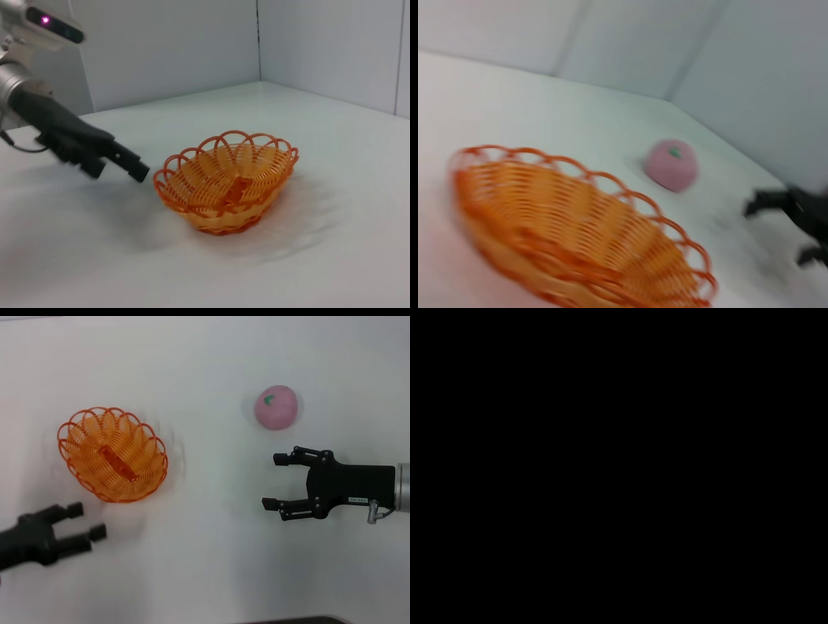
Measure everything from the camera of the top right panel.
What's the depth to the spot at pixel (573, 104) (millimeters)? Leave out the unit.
544
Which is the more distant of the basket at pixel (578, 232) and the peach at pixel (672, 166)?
peach
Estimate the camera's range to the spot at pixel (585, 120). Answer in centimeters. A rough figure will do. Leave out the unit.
51
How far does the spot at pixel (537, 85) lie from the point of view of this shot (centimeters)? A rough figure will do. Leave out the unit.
54
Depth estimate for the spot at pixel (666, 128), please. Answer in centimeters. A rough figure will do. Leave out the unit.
69
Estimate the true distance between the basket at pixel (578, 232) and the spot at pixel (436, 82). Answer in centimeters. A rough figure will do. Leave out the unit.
23
